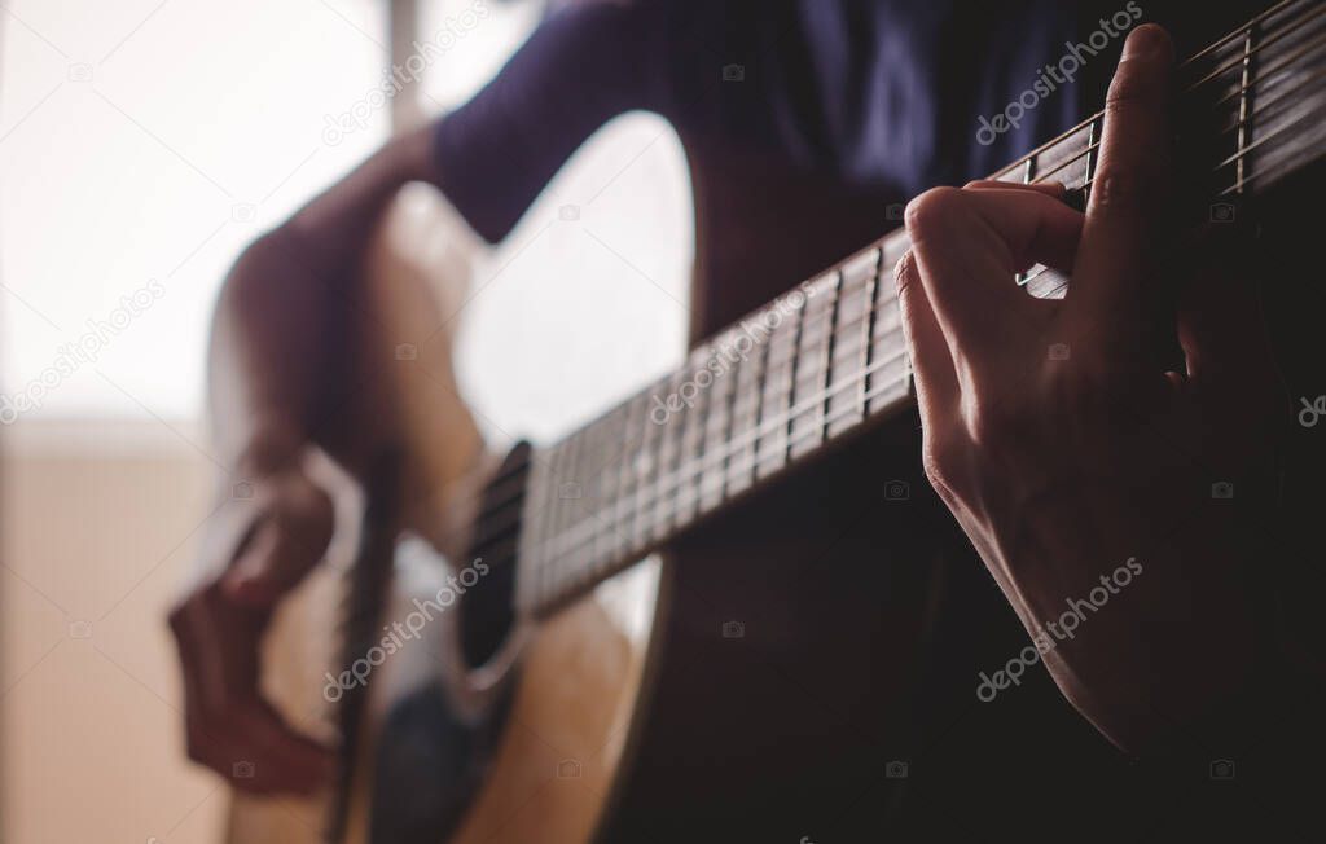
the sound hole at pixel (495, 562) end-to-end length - 3.7 inches
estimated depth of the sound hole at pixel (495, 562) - 23.8 inches
